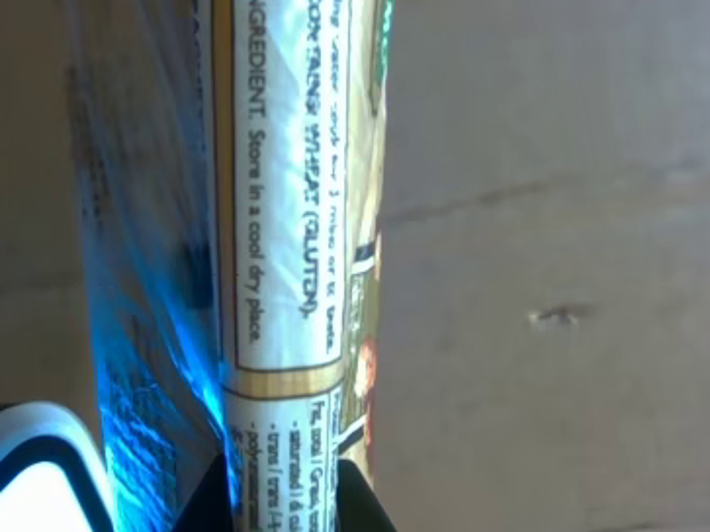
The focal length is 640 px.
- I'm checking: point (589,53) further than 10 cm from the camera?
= yes
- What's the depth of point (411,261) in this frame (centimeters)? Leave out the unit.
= 20.4
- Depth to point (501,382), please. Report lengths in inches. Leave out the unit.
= 8.7
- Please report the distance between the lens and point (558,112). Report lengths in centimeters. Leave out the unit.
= 18.8
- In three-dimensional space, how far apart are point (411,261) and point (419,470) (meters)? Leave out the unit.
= 0.082
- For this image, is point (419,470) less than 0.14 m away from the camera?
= no
